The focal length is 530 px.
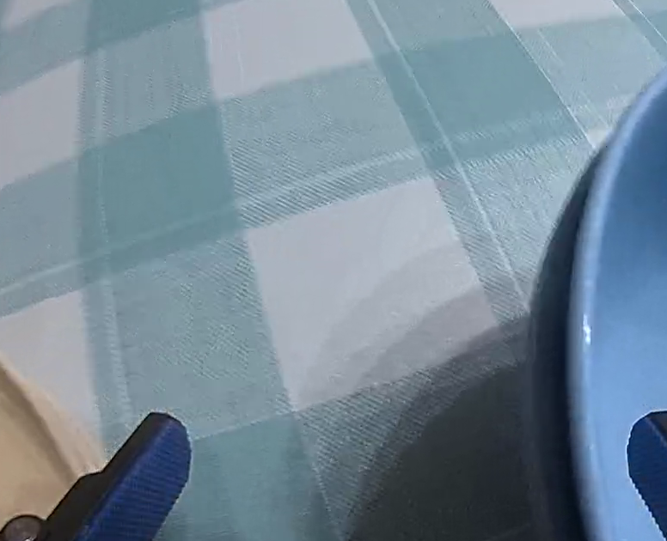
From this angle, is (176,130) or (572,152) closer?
(572,152)

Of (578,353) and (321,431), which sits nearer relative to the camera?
(578,353)

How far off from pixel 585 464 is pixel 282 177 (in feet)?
0.564

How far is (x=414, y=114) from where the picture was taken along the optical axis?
220 millimetres

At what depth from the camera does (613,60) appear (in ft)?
0.743

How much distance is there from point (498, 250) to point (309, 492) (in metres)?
0.111

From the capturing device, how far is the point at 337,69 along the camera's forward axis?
23.5cm

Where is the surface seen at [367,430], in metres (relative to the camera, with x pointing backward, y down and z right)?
(-0.169, 0.053, 0.010)

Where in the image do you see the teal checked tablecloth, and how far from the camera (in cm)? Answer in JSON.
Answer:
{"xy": [260, 106], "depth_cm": 23.0}

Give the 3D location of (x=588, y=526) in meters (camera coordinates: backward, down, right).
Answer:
(-0.061, 0.036, 0.034)

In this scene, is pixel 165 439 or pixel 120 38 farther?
pixel 120 38

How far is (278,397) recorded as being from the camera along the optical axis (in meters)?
0.176

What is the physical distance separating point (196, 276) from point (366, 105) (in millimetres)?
104

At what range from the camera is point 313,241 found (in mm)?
199

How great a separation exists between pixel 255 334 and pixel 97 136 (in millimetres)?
134

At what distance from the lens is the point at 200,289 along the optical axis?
196mm

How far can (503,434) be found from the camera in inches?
6.43

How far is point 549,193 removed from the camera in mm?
198
